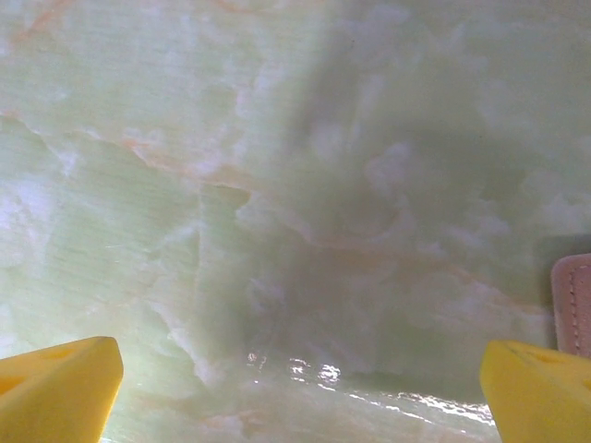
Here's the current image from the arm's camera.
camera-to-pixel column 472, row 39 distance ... 98 millimetres
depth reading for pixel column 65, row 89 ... 117 millimetres
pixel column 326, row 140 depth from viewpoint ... 106 millimetres
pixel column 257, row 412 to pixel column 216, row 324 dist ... 31 millimetres
